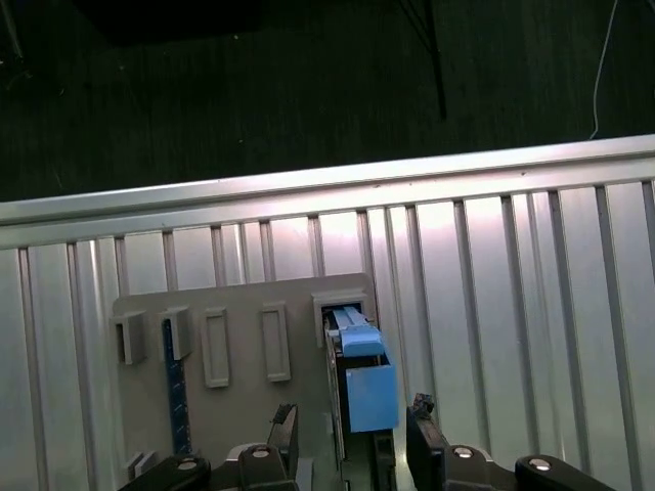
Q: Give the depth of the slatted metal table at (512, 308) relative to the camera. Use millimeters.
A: 330mm.
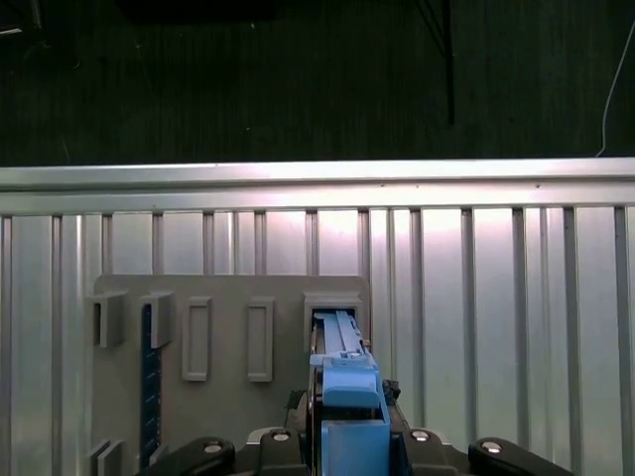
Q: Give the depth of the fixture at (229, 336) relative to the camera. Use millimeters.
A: 289mm.
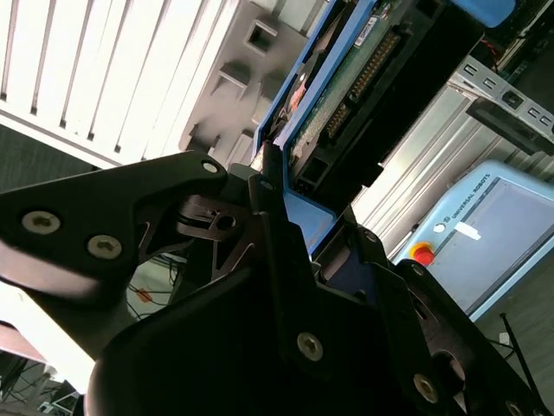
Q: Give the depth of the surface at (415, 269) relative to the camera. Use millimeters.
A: 122mm.
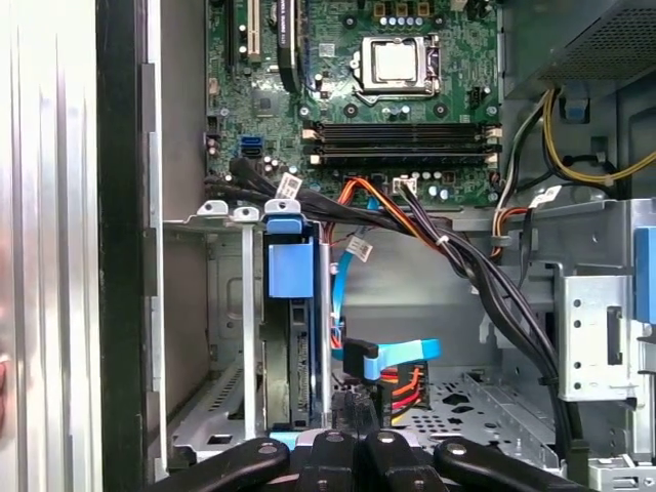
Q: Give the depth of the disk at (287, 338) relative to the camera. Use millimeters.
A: 204mm.
